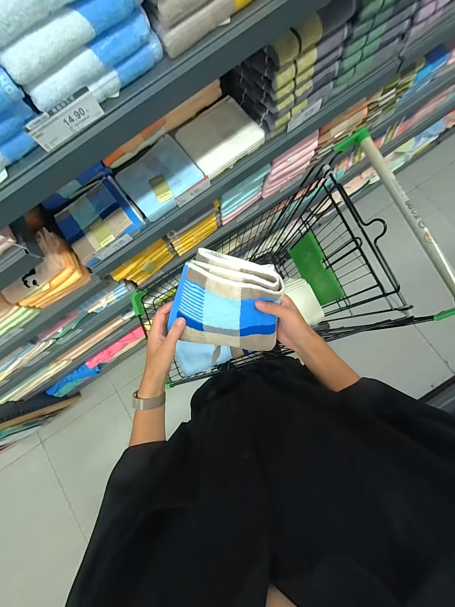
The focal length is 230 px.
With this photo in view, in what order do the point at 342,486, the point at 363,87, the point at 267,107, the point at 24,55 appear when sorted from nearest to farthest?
the point at 342,486 < the point at 24,55 < the point at 267,107 < the point at 363,87

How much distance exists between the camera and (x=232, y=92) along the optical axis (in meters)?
0.608

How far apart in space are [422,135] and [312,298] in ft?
4.155

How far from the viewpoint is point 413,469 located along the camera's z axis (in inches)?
8.34

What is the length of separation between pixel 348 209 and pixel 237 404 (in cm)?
60.8

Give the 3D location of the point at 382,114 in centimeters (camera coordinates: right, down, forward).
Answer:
(58.1, -70.7, 84.7)

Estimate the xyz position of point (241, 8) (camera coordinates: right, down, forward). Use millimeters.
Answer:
(21, -421, 323)

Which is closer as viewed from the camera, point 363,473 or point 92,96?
point 363,473

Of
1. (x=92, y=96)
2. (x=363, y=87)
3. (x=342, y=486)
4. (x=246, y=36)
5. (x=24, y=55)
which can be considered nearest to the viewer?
(x=342, y=486)

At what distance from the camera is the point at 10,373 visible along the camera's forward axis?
2.887ft

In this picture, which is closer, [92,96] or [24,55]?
[24,55]

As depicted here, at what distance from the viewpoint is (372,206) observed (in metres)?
1.390

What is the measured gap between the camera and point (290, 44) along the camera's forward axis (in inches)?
16.69

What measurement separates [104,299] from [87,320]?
0.534ft

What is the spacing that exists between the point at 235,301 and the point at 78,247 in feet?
1.652

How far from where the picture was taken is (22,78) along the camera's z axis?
268 millimetres

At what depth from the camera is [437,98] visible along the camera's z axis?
1015 millimetres

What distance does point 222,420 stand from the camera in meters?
0.360

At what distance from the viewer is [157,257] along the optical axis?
78.8 cm

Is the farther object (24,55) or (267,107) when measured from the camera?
(267,107)

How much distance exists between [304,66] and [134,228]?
51.5 cm

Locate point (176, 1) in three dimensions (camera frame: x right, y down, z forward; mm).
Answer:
(-64, -382, 287)

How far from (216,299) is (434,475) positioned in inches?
11.57
